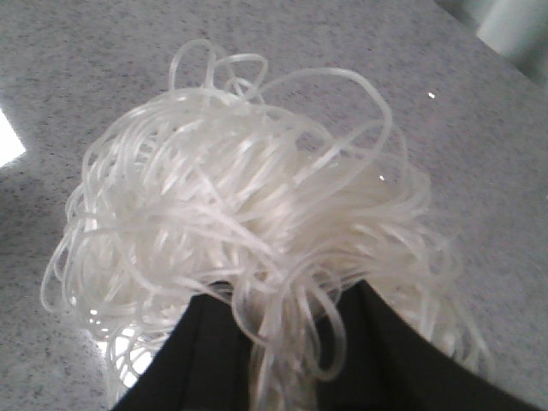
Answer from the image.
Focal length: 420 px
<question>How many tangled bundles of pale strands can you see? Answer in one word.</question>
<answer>One</answer>
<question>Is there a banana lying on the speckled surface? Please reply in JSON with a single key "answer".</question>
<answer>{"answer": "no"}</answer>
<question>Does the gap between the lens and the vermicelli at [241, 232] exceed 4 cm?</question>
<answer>yes</answer>
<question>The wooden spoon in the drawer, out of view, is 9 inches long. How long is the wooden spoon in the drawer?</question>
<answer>9 inches long</answer>
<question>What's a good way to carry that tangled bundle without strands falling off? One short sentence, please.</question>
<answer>Grip it gently around the middle and lift slowly so the loose loops stay together.</answer>
